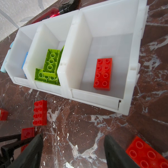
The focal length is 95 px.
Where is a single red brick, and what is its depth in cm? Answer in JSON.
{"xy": [103, 73], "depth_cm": 20.1}
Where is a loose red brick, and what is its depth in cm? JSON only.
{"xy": [147, 154], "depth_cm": 13.5}
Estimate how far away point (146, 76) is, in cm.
18.0
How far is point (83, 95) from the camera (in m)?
0.187
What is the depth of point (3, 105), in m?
0.393
